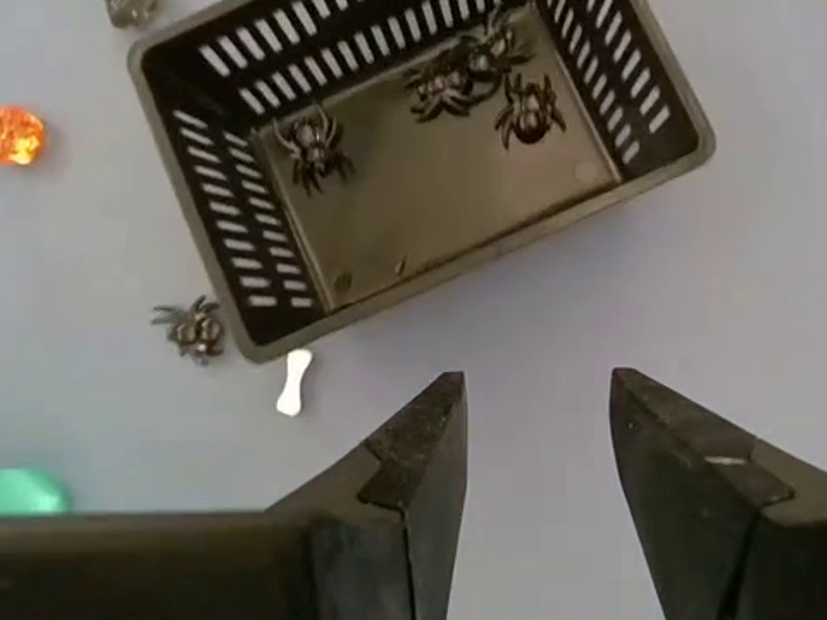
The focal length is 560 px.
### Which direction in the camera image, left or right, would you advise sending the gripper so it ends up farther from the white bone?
right

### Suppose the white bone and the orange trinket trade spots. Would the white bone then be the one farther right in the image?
no

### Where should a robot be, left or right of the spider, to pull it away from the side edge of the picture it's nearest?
right

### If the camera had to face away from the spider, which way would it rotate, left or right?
right

